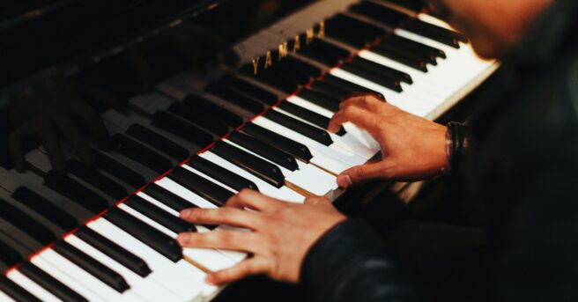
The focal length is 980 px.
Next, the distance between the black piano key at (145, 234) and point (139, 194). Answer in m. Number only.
0.066

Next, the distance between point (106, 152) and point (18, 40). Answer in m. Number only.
0.170

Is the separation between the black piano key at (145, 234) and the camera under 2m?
yes

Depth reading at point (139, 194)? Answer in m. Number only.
1.077

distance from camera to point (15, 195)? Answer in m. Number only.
1.015

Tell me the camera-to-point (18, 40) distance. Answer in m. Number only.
0.966

